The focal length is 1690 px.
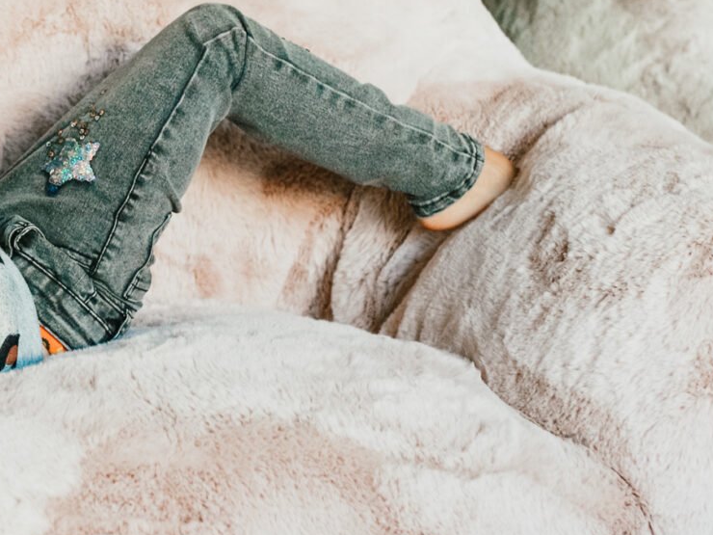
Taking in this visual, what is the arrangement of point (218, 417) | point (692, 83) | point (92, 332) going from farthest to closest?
point (692, 83) > point (92, 332) > point (218, 417)

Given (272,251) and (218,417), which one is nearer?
(218,417)

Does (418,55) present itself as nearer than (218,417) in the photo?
No

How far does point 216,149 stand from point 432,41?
255mm

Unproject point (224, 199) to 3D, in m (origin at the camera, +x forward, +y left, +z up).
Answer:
(1.81, 0.14, 0.07)

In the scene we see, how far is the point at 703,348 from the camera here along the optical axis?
1364mm

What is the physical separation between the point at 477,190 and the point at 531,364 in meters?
0.28

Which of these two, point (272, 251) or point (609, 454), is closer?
point (609, 454)

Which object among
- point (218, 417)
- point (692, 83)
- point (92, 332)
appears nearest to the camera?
point (218, 417)

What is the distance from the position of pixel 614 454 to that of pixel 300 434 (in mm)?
248

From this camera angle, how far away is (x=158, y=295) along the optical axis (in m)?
1.78

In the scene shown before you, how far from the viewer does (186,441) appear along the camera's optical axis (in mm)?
1207

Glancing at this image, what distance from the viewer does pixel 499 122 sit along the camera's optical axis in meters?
1.73

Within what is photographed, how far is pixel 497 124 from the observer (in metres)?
1.73

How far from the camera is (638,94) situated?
2102 mm

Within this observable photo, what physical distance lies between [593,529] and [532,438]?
90 mm

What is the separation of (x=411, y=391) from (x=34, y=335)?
444 mm

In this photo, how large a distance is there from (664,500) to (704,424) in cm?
7

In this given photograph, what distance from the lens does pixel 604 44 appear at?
2.15 meters

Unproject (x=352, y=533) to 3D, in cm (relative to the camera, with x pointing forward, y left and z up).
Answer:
(117, 0, -18)

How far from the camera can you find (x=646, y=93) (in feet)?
6.82

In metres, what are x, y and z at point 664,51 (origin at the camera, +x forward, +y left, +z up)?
(2.09, -0.36, 0.26)

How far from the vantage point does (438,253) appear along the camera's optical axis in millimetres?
1665
